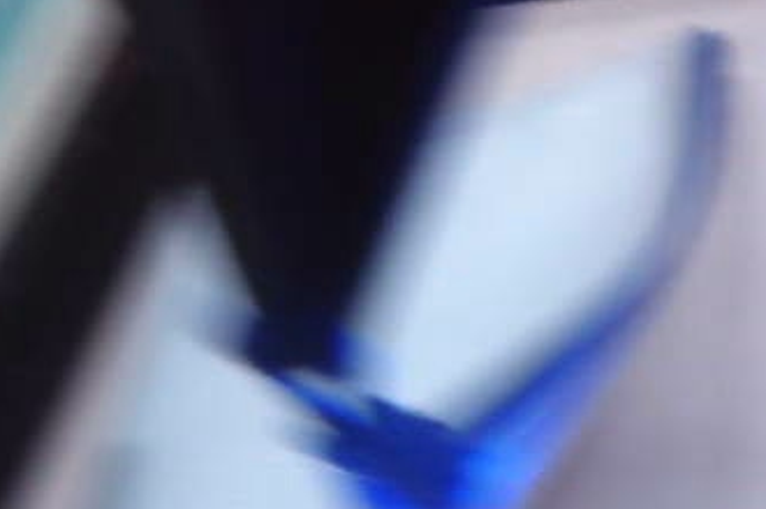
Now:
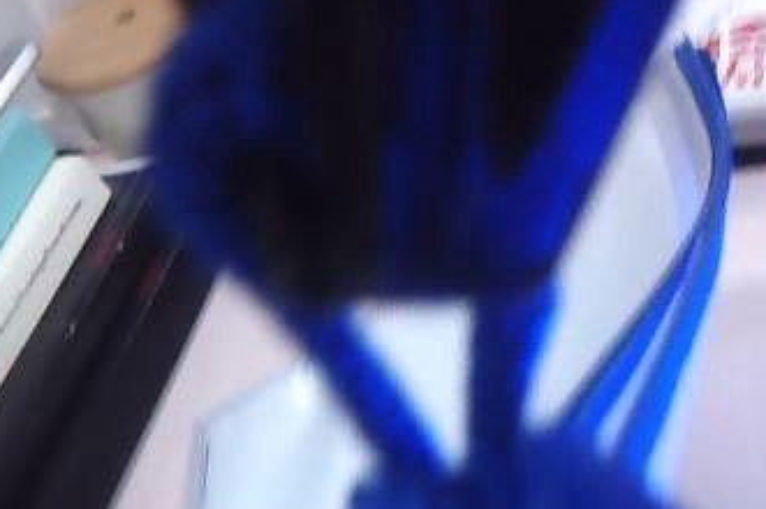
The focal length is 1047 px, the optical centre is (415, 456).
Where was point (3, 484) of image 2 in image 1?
[34, 280]
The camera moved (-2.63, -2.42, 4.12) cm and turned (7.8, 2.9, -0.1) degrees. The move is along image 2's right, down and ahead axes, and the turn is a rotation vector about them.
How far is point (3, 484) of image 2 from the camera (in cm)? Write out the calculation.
Same point in image 1: (34, 280)
Lens distortion: small
Corrected for the turn = (34, 280) rotated by (-7.8, -2.9, 0.1) degrees = (-21, 421)
Parallax in y = 421 − 484 = -63 px
Pixels from centre = 421 − 456 = -35 px
Depth = (focal length × move down − pixels from centre × move ahead) ÷ parallax = (1047 × (-2.42) − (-35) × 4.12) ÷ (-63) = (-2533.74 − (-144.2)) ÷ (-63) = -2389.54 ÷ (-63) = 37.9 cm
